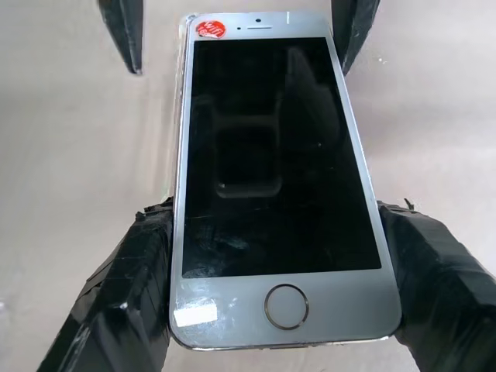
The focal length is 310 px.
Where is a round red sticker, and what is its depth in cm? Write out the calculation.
Location: (211, 29)
Edges: (196, 29), (225, 29)
Size in the image = 225 - 196 = 29 px
True size ≈ 1.2 cm
Distance from the camera = focal length · true size / size in the image = 310 · 1.2 / 29 = 12.8 cm
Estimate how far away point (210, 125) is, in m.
0.101
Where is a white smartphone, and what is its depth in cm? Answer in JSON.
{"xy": [281, 263], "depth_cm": 7.8}
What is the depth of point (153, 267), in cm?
6.7
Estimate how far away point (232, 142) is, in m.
0.098
